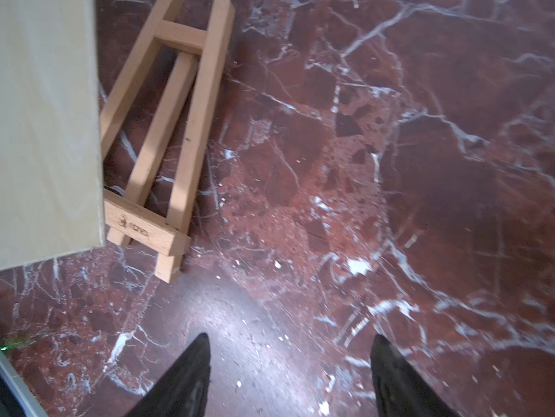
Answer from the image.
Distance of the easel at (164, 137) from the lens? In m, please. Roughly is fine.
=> 0.27
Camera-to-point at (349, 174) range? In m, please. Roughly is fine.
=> 0.23
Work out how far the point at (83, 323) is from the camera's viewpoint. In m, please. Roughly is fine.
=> 0.28
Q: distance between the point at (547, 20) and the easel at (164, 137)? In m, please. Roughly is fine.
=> 0.39
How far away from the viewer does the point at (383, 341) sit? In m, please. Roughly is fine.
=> 0.08
